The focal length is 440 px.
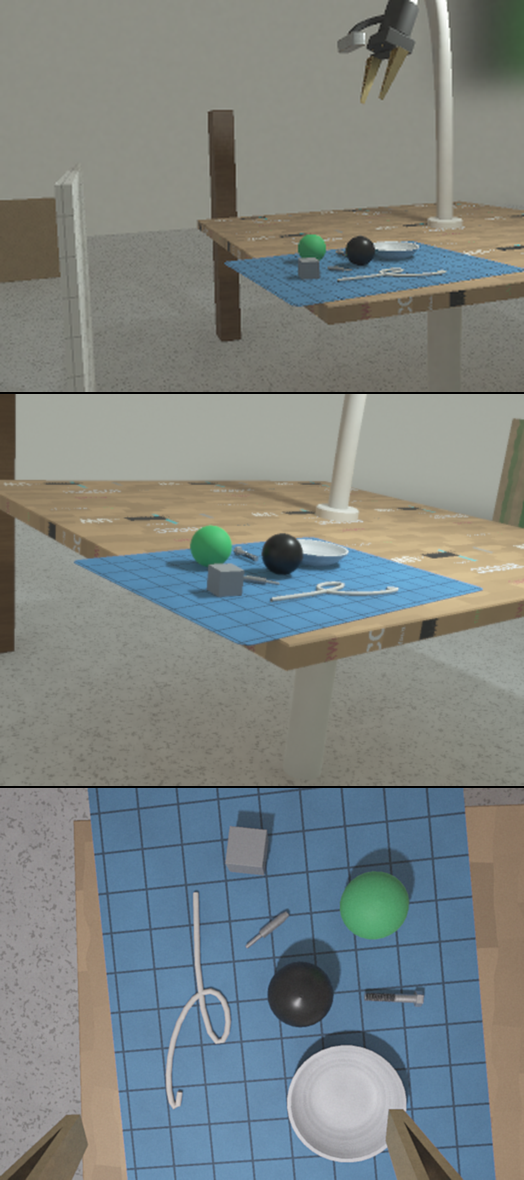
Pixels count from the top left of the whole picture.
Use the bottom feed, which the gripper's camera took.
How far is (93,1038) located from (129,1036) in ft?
0.116

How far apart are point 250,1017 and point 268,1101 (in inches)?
3.14

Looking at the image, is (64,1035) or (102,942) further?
(64,1035)

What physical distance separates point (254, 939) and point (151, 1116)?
194mm

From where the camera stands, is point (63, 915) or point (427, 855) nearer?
point (427, 855)

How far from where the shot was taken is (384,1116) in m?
0.391

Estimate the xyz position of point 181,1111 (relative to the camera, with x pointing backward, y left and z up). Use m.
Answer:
(-0.412, 0.075, -0.120)

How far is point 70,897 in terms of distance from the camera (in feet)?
3.380

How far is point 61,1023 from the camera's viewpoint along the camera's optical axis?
1040mm

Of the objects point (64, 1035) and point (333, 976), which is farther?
point (64, 1035)

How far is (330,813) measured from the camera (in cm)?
39.6

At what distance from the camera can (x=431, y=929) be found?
15.52 inches

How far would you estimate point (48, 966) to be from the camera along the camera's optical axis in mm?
1038

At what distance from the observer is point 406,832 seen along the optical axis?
39.3 centimetres

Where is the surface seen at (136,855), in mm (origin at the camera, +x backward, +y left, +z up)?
(-408, 118, 121)

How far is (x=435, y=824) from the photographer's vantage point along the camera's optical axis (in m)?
0.391

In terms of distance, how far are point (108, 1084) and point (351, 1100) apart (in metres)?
0.229
